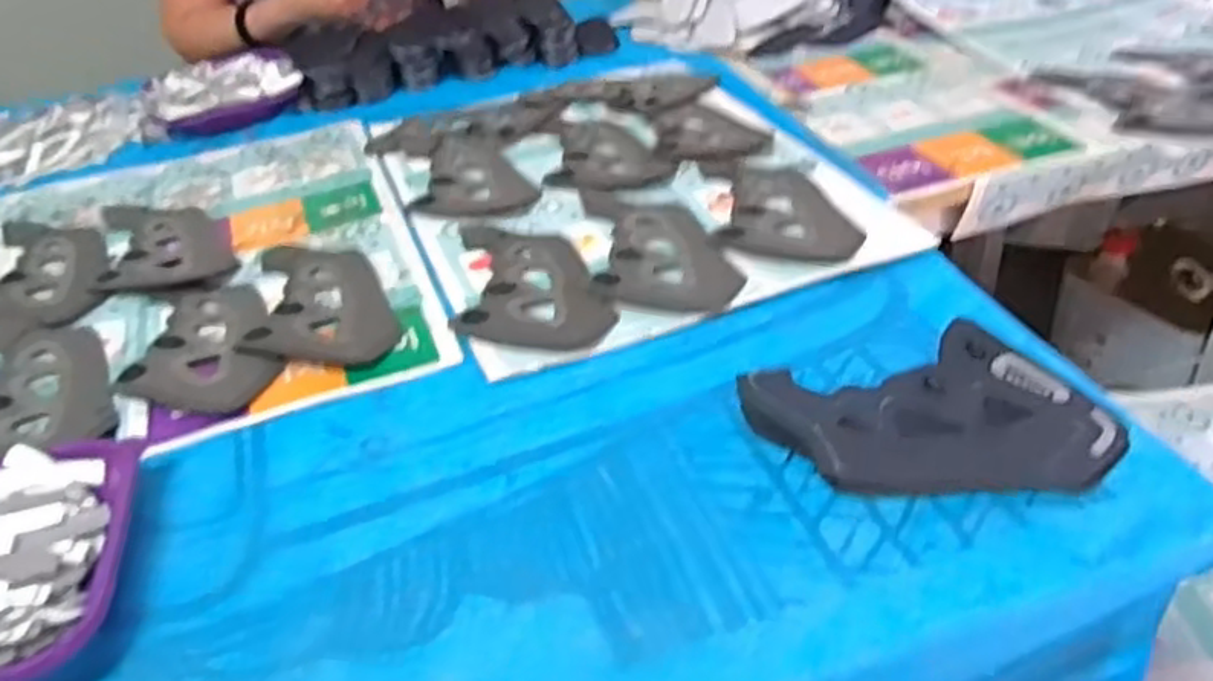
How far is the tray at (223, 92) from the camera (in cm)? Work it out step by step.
Edges: (146, 112), (303, 74)
Physical size ≈ 20.4 cm
Size in pixels = √((303 - 146)² + (112 - 74)²) = 162 px
Focal length ≈ 950 px
Depth = focal length · physical size / size in pixels = 950 · 20.4 / 162 = 119.6 cm
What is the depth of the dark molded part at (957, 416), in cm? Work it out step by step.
Edges: (749, 424), (1118, 419)
Physical size ≈ 23.1 cm
Size in pixels = √((1118 - 749)² + (424 - 419)²) = 369 px
Depth = focal length · physical size / size in pixels = 950 · 23.1 / 369 = 59.5 cm
